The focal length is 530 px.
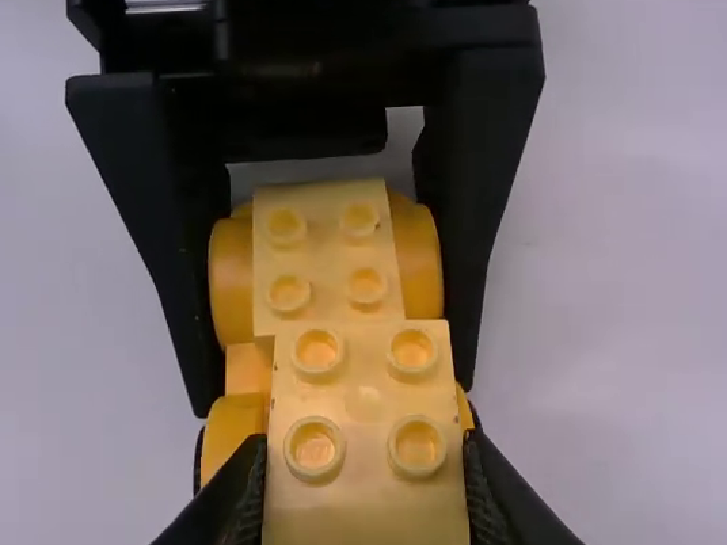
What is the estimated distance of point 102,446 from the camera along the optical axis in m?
0.138

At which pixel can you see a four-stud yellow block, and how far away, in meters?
(366, 467), 0.085 meters

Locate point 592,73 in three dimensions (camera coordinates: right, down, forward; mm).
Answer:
(90, -78, 206)

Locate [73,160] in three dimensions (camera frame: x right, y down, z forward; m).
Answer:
(-0.103, -0.040, 0.188)

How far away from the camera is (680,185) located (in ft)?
0.584

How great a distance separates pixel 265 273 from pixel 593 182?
0.401 feet

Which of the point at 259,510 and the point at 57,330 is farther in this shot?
the point at 57,330

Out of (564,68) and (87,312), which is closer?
(87,312)

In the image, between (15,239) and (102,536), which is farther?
(15,239)

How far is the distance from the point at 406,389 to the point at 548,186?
0.114m

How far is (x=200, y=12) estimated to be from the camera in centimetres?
11.0

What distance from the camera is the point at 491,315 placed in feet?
0.510

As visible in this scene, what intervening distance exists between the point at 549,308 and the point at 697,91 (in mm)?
117

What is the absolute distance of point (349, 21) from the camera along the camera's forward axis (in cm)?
10.9

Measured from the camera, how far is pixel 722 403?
0.462 feet

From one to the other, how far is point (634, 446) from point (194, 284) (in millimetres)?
116

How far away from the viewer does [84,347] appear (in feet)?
0.499

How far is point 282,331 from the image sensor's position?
0.098 m
